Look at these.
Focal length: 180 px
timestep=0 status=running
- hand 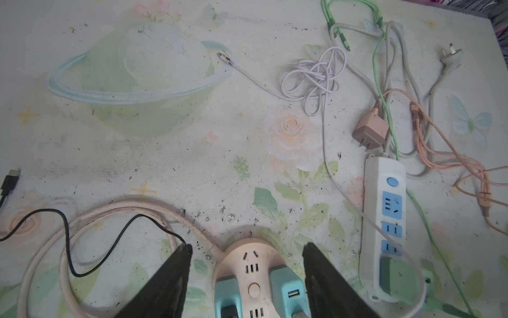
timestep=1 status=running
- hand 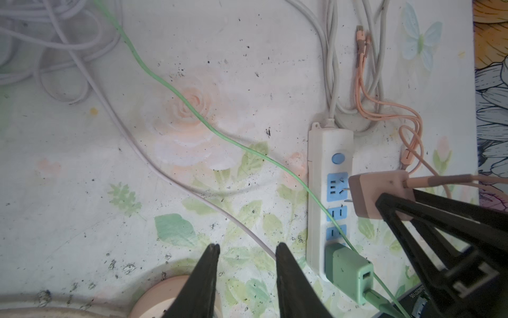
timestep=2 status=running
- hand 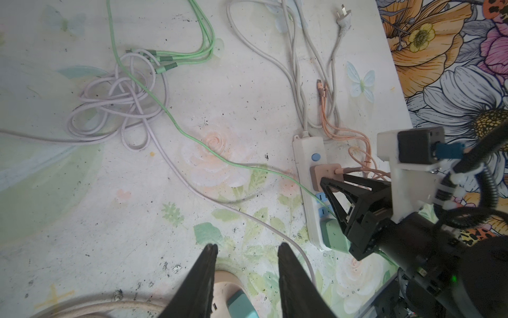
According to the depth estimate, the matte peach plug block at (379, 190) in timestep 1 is 168 millimetres from the camera.
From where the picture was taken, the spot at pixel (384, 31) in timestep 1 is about 271 millimetres away.
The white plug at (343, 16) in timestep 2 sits 406 millimetres from the camera.
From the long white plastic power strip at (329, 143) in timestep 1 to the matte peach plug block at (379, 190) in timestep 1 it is 72 millimetres.
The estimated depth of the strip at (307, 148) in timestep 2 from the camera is 318 millimetres.
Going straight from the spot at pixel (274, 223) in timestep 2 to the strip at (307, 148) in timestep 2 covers 135 millimetres.
